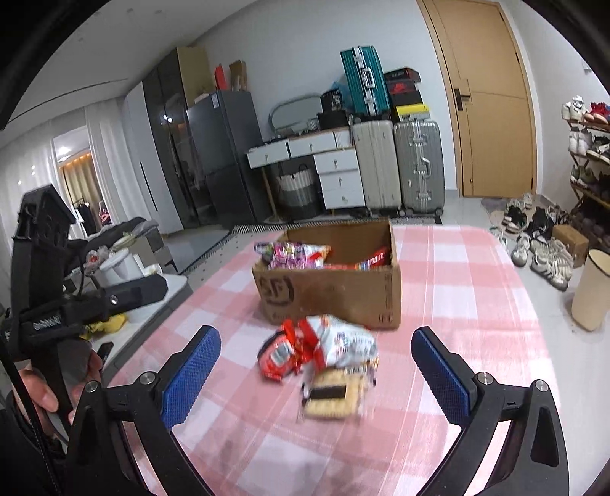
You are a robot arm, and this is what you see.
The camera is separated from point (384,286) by 0.30 m.
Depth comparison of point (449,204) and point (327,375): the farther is point (449,204).
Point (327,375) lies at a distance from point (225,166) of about 2.69 m.
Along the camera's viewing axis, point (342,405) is 0.23 m out.
